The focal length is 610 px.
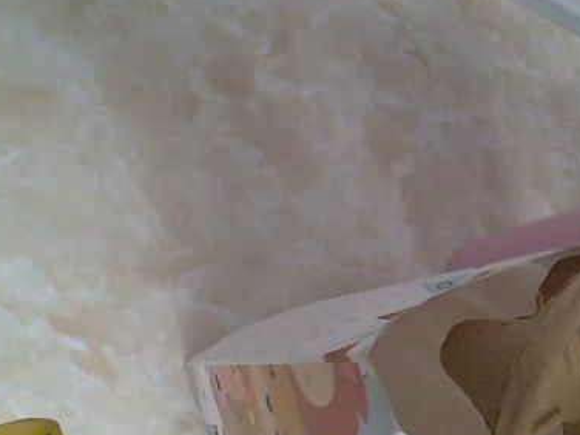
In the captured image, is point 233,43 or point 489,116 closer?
point 233,43

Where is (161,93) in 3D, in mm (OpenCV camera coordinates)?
(-87, -84, 419)

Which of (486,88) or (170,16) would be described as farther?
(486,88)

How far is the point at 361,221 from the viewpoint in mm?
459

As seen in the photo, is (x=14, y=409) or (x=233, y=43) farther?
(x=233, y=43)

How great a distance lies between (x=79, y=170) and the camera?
383 millimetres

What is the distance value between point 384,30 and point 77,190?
0.29 m

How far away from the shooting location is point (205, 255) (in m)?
0.40

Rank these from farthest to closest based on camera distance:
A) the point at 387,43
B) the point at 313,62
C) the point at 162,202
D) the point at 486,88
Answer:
the point at 486,88 > the point at 387,43 > the point at 313,62 > the point at 162,202

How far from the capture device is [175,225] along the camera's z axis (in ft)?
1.31

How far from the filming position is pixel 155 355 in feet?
1.22

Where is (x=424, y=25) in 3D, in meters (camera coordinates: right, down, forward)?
(0.121, -0.171, 0.539)

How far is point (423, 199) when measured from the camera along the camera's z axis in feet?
1.60

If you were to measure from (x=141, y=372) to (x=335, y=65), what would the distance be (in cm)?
27.6

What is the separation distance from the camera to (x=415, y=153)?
0.50 m

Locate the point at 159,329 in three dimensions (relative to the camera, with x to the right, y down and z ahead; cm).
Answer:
(-8.0, 6.9, 37.8)

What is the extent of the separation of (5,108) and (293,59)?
208mm

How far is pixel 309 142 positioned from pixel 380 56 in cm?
11.2

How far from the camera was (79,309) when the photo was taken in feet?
1.19

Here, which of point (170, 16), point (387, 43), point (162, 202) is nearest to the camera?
point (162, 202)

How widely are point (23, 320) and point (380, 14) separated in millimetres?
368

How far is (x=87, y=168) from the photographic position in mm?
385

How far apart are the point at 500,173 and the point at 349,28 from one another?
184mm
